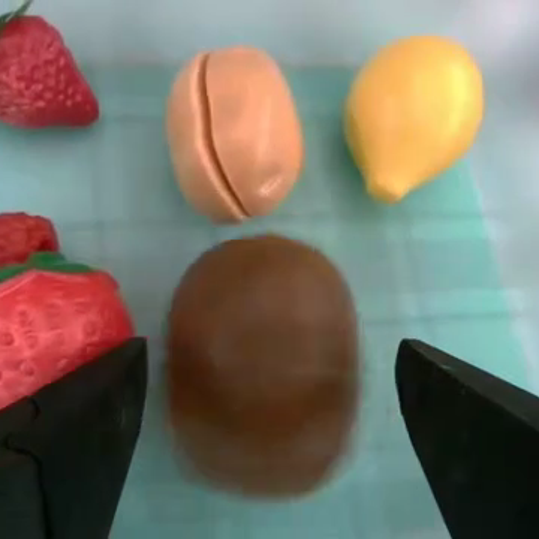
Prompt: Which side of the strawberry at pixel <27, 81>, left or right in the camera view, faces away from the brown toy kiwi at pixel <264, 324>?
Response: left

Prompt: In pixel coordinates where y counts downward from the top row, which of the strawberry at pixel <27, 81> or the brown toy kiwi at pixel <264, 324> has the smaller y value?
Response: the strawberry

Prompt: Suppose an object were set at the exact midpoint of the strawberry at pixel <27, 81> and the brown toy kiwi at pixel <264, 324>. Would it show up left of the strawberry at pixel <27, 81> in the image?
Response: no

